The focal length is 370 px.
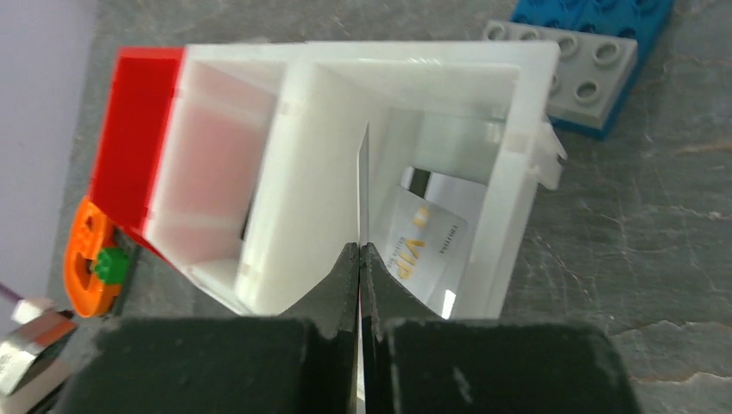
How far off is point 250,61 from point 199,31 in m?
0.239

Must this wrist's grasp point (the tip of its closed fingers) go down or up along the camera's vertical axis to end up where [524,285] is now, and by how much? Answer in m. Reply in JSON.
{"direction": "down", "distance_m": 0.024}

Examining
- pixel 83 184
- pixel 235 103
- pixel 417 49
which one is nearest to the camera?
pixel 417 49

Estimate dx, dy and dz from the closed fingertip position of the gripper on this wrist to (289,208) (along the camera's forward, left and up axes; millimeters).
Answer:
(48, 38, 17)

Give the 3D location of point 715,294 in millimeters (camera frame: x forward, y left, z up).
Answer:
(153, -145, -36)

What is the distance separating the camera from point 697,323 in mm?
155

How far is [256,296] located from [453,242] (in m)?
0.112

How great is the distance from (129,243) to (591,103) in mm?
470

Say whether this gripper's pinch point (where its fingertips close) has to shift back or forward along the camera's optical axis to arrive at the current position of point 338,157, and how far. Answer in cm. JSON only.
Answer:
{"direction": "forward", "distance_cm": 6.6}

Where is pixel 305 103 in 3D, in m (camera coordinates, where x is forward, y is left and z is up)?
(0.190, 0.030, 0.054)

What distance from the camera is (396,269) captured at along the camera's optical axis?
9.13 inches

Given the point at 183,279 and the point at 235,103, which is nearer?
the point at 235,103

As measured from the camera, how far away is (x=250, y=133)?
1.003 ft

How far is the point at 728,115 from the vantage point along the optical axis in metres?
0.157

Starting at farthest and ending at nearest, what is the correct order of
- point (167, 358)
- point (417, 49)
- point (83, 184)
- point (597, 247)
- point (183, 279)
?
point (83, 184), point (183, 279), point (597, 247), point (417, 49), point (167, 358)

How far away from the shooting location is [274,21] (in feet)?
1.092

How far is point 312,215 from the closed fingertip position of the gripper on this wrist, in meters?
0.069

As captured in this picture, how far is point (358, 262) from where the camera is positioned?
119mm

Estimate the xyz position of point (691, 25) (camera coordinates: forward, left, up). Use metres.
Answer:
(0.167, -0.147, 0.082)

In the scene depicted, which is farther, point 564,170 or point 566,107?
point 564,170

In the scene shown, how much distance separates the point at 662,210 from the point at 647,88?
58mm

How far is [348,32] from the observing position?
0.923 feet

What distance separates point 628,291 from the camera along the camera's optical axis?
169 millimetres

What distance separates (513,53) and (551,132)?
1.26 inches

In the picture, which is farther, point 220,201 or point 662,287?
point 220,201

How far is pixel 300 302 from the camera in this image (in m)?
0.089

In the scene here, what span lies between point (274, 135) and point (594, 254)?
17.0cm
